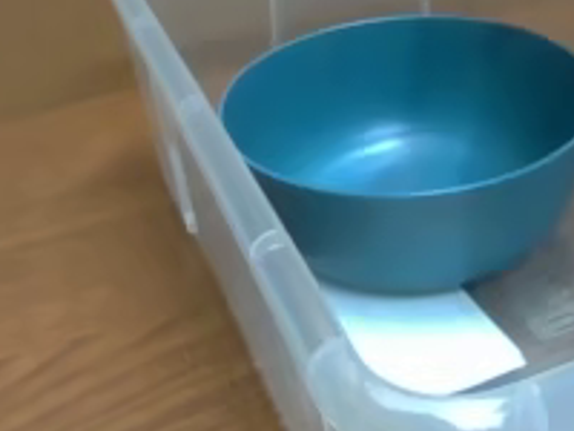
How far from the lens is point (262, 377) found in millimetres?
375

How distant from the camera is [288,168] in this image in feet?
1.493

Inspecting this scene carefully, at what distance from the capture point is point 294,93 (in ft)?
1.495

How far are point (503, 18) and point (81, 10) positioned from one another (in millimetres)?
263

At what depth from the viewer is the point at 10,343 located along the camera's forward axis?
0.411 metres

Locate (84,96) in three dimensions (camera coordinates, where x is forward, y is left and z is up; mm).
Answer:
(621, 131, 79)

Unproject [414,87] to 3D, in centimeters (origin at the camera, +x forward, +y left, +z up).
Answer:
(47.6, -6.7, 6.6)

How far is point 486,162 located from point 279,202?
5.46 inches

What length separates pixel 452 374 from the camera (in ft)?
1.163

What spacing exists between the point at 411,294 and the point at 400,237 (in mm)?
40

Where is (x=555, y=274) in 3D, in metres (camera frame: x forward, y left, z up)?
(0.405, -0.118, -0.026)

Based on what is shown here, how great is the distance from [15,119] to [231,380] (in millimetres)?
301

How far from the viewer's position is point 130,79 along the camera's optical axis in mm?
626

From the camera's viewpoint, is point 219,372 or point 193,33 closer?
point 219,372

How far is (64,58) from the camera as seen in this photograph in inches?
23.81

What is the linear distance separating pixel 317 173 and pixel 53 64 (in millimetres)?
228

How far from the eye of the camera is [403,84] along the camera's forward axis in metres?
0.476

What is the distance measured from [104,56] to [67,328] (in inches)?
9.81

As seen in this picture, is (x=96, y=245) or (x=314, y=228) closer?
(x=314, y=228)

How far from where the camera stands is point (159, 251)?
1.506 feet

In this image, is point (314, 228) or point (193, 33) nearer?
point (314, 228)
